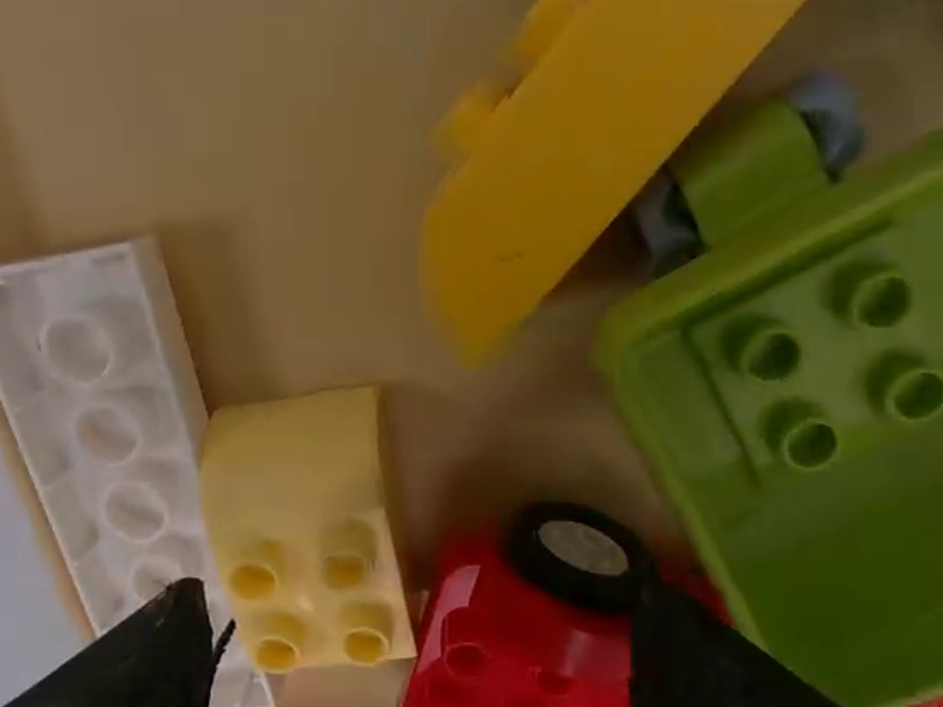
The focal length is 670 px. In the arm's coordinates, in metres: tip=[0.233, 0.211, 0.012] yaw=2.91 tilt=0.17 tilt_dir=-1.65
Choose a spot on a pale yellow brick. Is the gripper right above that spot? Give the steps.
Pale yellow brick: at (301, 492)
Going straight down, the gripper lands at: (421, 487)
Error right in the picture ~ -0.021 m
Error up in the picture ~ 0.009 m
Picture right, in the arm's axes = (cos(yaw), sin(yaw)) = (cos(2.91), sin(2.91)) = (-0.973, 0.230)
Picture up, in the arm's axes = (-sin(yaw), cos(yaw)) = (-0.230, -0.973)
Move = error right * picture right + error up * picture up = -0.021 * (-0.973, 0.230) + 0.009 * (-0.230, -0.973) = (0.018, -0.014) m
Goal = tip + move = (0.233, 0.211) + (0.018, -0.014) = (0.251, 0.197) m
Distance to move = sqrt(0.018**2 + (-0.014)**2) = 0.023 m
Lined up (within 0.02 m)? 0.023 >= 0.02, so no
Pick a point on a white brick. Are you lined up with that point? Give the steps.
White brick: at (102, 424)
Going straight down, the gripper lands at: (421, 487)
Error right in the picture ~ -0.059 m
Error up in the picture ~ 0.018 m
Picture right, in the arm's axes = (cos(yaw), sin(yaw)) = (cos(2.91), sin(2.91)) = (-0.973, 0.230)
Picture up, in the arm's axes = (-sin(yaw), cos(yaw)) = (-0.230, -0.973)
Move = error right * picture right + error up * picture up = -0.059 * (-0.973, 0.230) + 0.018 * (-0.230, -0.973) = (0.053, -0.031) m
Goal = tip + move = (0.233, 0.211) + (0.053, -0.031) = (0.286, 0.180) m
Distance to move = sqrt(0.053**2 + (-0.031)**2) = 0.061 m
Lined up (within 0.02 m)? 0.061 >= 0.02, so no
